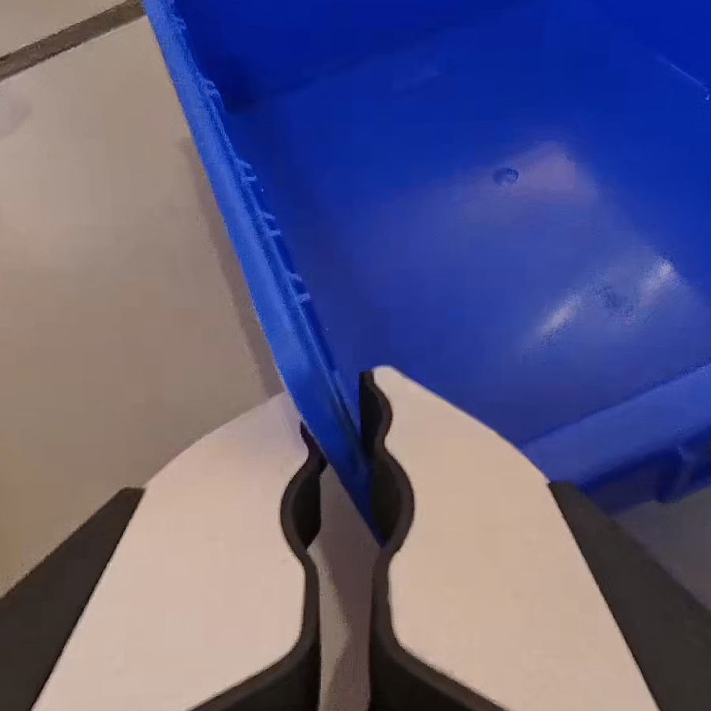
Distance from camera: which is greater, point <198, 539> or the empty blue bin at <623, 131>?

the empty blue bin at <623, 131>

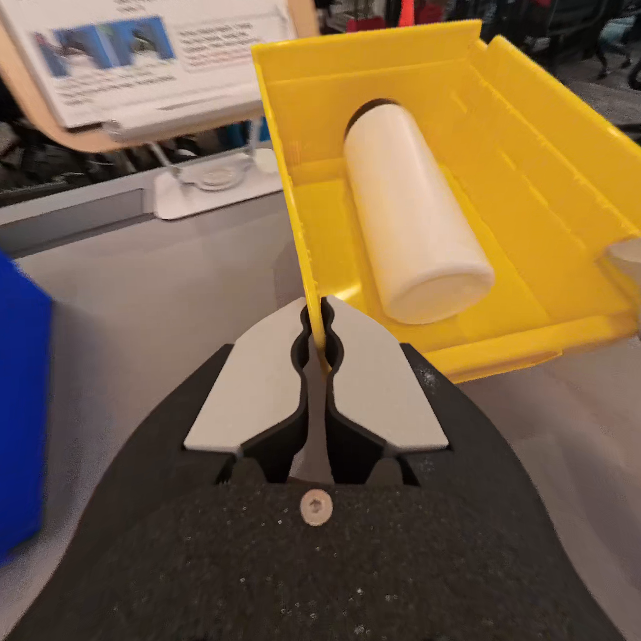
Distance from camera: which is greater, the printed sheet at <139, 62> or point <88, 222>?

point <88, 222>

